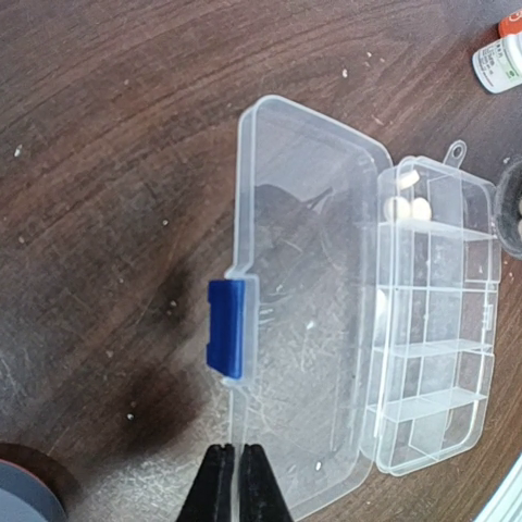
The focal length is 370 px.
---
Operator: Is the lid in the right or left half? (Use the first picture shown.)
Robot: Right
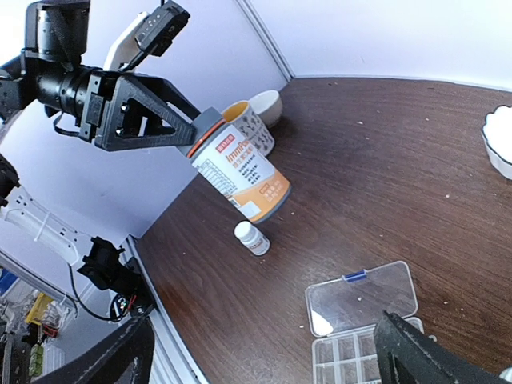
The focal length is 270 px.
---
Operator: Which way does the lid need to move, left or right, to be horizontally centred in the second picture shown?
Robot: Left
